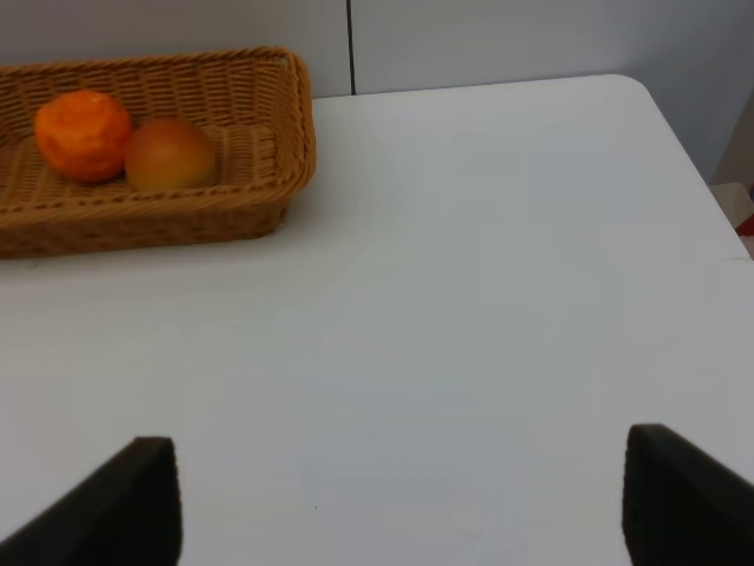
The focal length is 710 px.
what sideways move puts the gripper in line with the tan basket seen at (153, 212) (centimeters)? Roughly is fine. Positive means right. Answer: -15
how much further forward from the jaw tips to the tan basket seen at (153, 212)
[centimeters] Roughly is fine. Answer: 37
